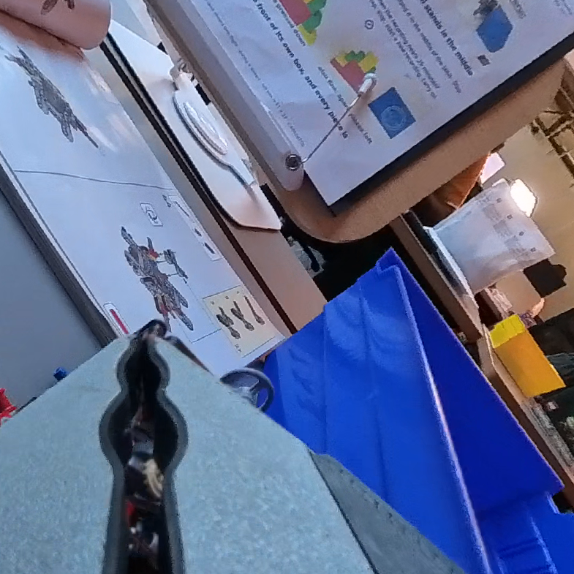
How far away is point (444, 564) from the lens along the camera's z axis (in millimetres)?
78

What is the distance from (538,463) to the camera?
0.434 meters

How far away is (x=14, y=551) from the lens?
0.217 ft

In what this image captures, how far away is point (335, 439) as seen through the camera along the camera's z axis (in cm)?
25.4

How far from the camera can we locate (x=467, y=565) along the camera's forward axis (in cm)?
15.4

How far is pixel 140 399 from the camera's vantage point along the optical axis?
0.406 feet

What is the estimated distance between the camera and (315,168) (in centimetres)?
48.1

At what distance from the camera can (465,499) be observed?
0.566 feet
